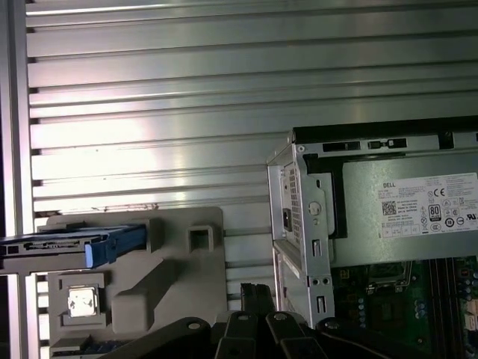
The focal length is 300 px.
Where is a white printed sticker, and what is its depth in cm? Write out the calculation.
Pixel: (438, 203)
Edge pixels: (427, 177), (432, 233)
Span in pixels = sqrt((432 - 427)^2 + (233 - 177)^2) = 56 px
Real span: about 4.1 cm
Depth = focal length * real span / span in pixels = 300 * 4.1 / 56 = 22.0 cm
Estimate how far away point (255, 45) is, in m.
0.383
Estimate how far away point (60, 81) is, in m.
0.377
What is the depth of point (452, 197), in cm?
21.8
